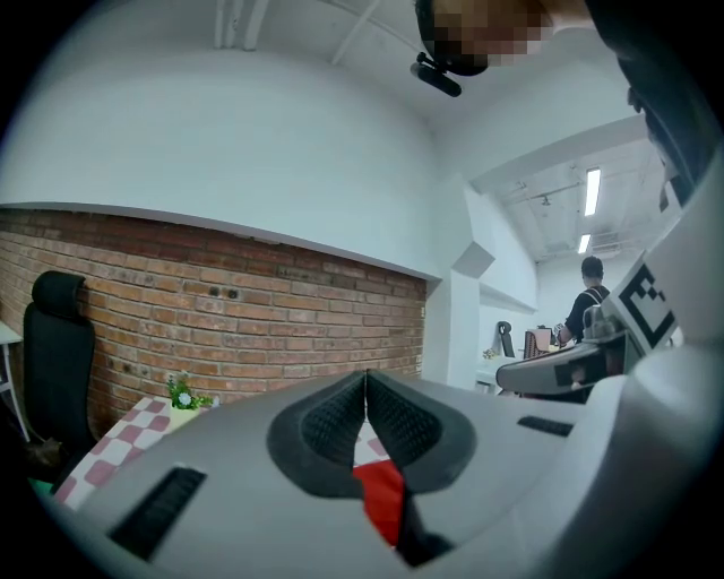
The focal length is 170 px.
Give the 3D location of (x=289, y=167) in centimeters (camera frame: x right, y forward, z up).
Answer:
(-29.4, 56.4, 48.2)

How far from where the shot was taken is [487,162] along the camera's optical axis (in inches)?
33.62

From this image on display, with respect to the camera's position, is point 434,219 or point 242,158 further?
point 434,219

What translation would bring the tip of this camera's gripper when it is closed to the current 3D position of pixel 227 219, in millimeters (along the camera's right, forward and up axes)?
(-449, 341, 280)

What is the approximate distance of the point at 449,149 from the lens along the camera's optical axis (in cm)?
110.7

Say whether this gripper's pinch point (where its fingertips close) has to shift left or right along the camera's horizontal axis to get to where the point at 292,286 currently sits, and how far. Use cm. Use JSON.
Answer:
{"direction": "left", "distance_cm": 30.3}

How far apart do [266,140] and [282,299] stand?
0.671 metres

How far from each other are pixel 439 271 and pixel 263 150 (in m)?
1.090

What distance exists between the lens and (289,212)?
56.1cm

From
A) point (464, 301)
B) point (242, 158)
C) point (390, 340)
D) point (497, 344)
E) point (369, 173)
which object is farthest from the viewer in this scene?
point (497, 344)

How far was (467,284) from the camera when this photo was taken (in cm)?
107.0

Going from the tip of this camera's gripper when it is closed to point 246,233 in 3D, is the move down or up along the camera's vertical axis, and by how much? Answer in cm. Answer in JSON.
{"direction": "up", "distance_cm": 25.8}

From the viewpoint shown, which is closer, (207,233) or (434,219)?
(207,233)

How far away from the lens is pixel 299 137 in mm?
589

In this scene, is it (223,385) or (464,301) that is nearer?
(223,385)

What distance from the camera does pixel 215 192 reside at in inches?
16.70

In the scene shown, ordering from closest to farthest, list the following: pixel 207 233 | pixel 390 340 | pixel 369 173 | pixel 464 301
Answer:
pixel 207 233, pixel 369 173, pixel 390 340, pixel 464 301

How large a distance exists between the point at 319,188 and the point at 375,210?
0.277 meters

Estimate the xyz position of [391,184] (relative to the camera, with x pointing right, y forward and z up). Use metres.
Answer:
(0.159, 0.854, 0.578)

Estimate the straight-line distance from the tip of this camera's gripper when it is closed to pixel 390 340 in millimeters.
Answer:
867

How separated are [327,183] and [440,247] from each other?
2.524 feet

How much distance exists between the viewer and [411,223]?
0.901m

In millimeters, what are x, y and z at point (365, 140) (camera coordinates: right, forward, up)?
(16, 791, 844)

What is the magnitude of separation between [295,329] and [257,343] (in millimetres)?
163

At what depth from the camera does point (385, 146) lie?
2.852 feet

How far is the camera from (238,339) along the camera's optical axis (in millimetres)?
552

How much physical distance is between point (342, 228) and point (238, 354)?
0.645 metres
